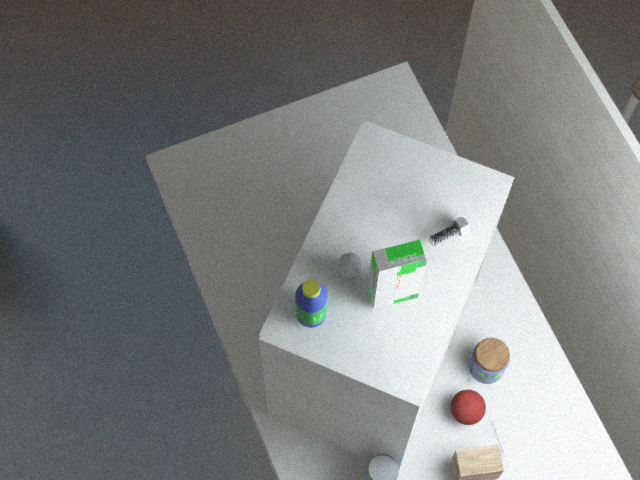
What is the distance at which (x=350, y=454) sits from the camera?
241.8 cm

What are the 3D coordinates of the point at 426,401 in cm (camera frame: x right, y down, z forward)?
(23.3, 35.3, 245.4)

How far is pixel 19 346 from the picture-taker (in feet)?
11.488

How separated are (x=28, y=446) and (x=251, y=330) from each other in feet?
3.883

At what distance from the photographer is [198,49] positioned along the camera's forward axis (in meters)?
3.958

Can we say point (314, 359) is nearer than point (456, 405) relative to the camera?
Yes

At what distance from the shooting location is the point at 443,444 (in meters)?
2.429

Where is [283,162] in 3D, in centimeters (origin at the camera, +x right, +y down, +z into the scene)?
(-8.8, -18.7, 270.8)

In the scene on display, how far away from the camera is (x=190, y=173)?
2694 millimetres

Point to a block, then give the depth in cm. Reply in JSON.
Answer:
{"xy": [478, 463], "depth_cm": 233.1}

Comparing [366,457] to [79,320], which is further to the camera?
[79,320]

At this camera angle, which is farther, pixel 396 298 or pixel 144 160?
pixel 144 160

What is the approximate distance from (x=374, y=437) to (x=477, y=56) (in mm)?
1092

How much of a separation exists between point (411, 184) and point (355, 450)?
627 millimetres

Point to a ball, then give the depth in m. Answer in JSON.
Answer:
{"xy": [350, 264], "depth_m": 1.996}

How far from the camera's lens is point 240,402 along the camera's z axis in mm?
3434

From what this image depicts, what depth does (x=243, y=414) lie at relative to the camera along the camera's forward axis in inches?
134.61

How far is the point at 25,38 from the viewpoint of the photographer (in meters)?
3.970

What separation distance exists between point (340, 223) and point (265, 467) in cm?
147.5
